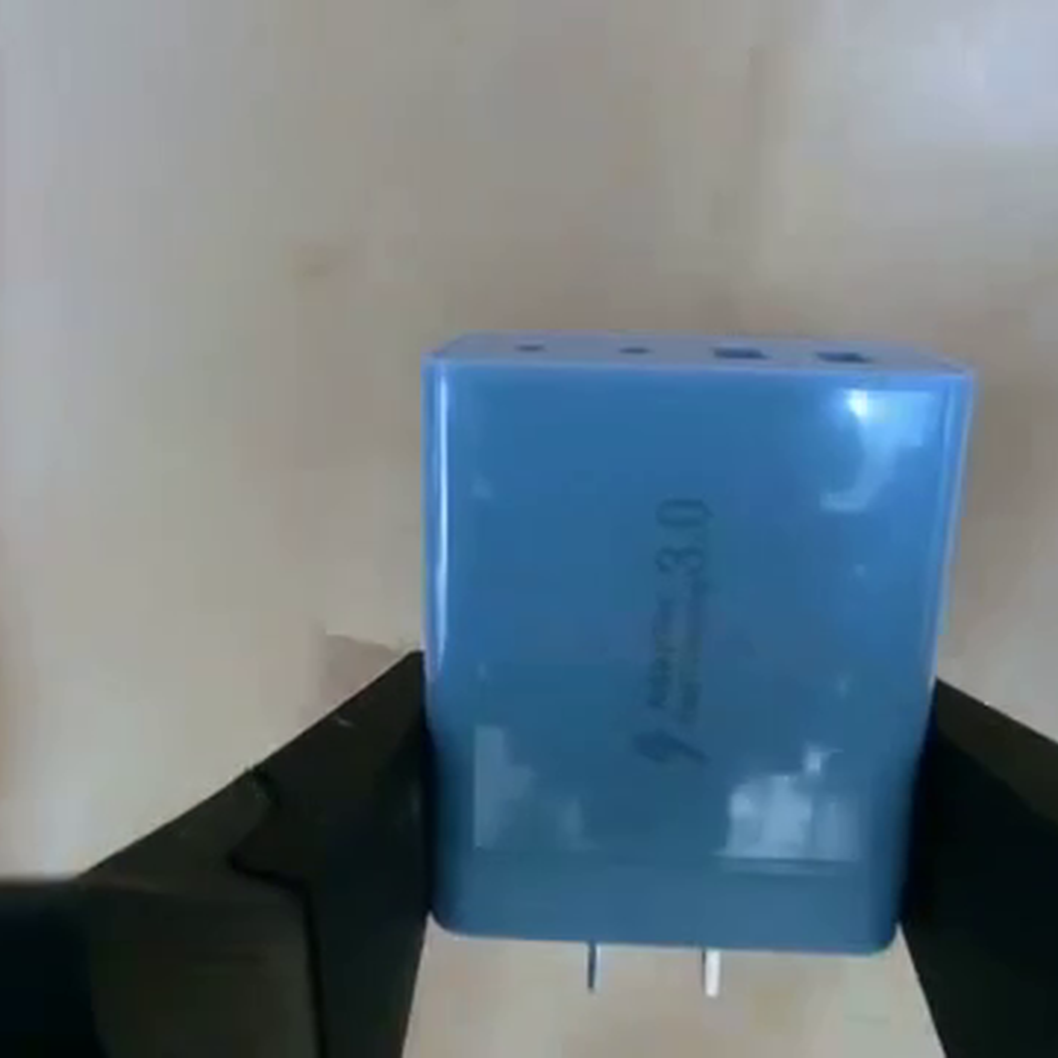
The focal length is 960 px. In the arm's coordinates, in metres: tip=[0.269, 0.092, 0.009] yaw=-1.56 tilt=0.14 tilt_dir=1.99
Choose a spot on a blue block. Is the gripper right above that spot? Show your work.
Blue block: at (686, 648)
Going straight down, the gripper lands at: (654, 692)
Offset right in the picture ~ 0.003 m
Offset up in the picture ~ 0.019 m
Picture right, in the arm's axes = (cos(yaw), sin(yaw)) = (cos(-1.56), sin(-1.56)) = (0.011, -1.000)
Picture up, in the arm's axes = (-sin(yaw), cos(yaw)) = (1.000, 0.011)
Move = offset right * picture right + offset up * picture up = 0.003 * (0.011, -1.000) + 0.019 * (1.000, 0.011) = (0.019, -0.003) m
Target = tip + move = (0.269, 0.092) + (0.019, -0.003) = (0.288, 0.089) m
Distance to move = sqrt(0.019**2 + (-0.003)**2) = 0.019 m
Lined up (within 0.02 m)? 0.019 < 0.02, so yes
